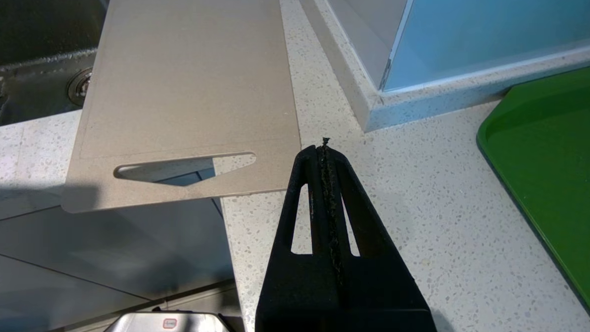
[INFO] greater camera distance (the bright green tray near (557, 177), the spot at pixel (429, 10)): the bright green tray near (557, 177)
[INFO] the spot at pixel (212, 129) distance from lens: 0.376 metres
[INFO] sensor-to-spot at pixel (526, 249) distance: 0.313 metres
